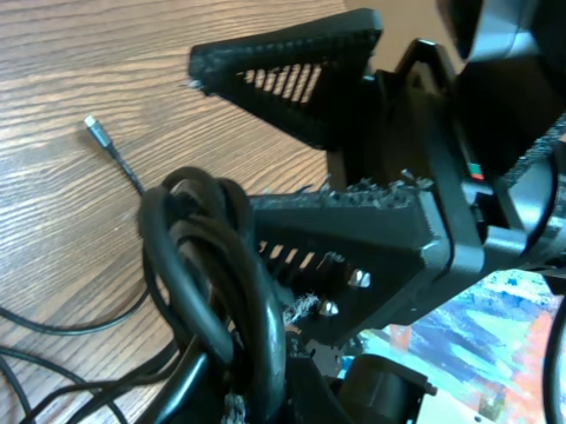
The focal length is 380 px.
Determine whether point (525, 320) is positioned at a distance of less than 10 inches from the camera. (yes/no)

No

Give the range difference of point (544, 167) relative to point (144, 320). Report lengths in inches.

-8.1 inches

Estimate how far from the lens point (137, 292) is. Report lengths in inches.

13.3 inches

